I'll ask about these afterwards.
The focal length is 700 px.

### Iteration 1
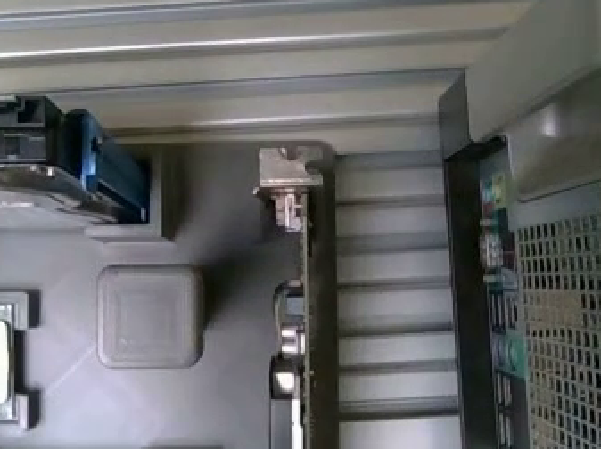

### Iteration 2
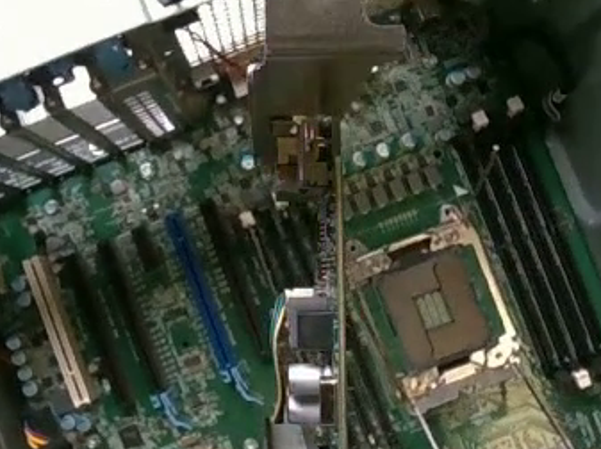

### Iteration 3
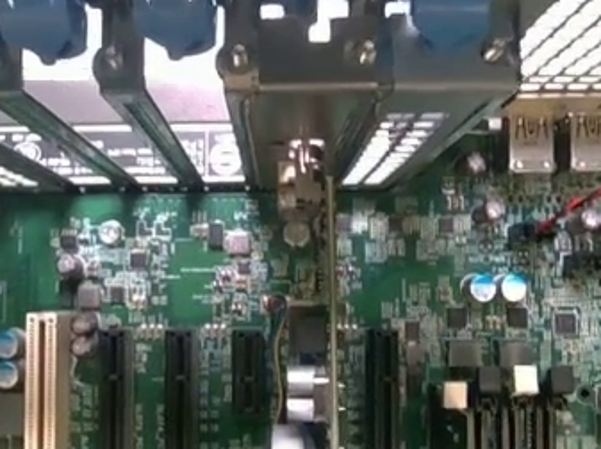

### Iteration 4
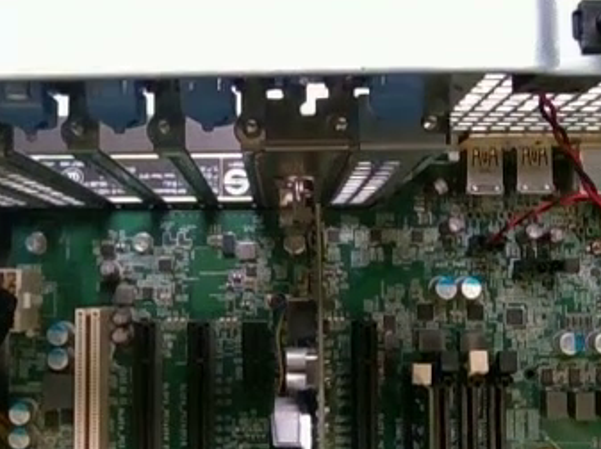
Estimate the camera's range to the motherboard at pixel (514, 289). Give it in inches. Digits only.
10.7
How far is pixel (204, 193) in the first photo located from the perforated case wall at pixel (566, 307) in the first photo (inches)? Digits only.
6.7
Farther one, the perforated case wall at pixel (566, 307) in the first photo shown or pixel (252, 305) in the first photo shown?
pixel (252, 305) in the first photo shown
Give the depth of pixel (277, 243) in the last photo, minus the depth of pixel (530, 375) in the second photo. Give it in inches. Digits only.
-4.7
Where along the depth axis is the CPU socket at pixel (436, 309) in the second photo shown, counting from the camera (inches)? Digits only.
15.4
